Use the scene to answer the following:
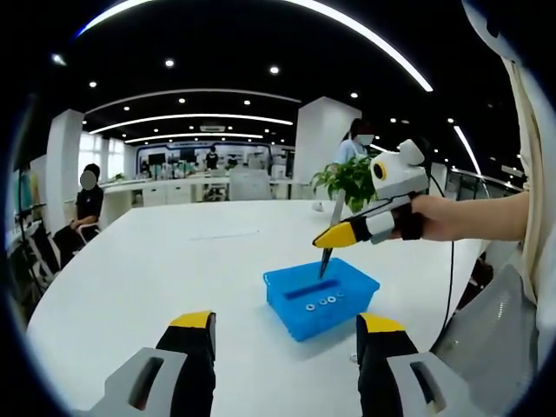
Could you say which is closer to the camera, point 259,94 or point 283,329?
point 283,329

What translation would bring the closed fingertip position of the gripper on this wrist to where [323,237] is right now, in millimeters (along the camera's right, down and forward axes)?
(38, -45, 101)

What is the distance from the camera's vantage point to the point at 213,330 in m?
0.088

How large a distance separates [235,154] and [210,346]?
5.449 meters

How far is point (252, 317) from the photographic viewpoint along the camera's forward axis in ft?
0.855

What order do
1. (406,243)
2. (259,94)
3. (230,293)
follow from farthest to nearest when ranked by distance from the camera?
(259,94), (406,243), (230,293)

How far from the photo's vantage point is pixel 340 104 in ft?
9.531

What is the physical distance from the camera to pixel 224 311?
26.4cm

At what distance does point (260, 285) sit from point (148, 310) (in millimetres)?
224

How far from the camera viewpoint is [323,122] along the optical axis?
2892 mm

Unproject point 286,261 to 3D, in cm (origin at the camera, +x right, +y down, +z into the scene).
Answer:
(-0.6, 8.7, 45.4)

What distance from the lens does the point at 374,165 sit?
232 mm

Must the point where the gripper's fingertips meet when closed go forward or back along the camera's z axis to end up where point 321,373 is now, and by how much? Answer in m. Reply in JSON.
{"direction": "forward", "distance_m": 0.055}

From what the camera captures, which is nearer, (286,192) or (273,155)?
(286,192)

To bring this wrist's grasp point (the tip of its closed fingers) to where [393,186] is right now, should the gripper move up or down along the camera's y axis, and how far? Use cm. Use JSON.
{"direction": "up", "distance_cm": 11.2}

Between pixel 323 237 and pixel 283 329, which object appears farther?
pixel 283 329

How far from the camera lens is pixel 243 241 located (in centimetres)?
54.8

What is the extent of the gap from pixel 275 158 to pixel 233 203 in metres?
4.448

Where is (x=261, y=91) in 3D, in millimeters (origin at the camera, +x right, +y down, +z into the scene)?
(-569, -2789, 3026)

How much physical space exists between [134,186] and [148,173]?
9.100 feet

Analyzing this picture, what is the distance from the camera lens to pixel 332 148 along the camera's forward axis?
3.063 meters

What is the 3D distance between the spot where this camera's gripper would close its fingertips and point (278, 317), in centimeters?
17.5

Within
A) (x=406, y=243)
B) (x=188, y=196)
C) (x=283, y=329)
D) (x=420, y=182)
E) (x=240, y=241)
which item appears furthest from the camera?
(x=188, y=196)

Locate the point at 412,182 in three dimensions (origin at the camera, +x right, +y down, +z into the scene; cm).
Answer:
(15.6, -5.6, 19.0)

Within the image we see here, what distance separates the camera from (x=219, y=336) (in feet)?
0.699

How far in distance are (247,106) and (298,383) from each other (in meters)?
5.107

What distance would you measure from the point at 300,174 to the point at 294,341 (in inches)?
142.91
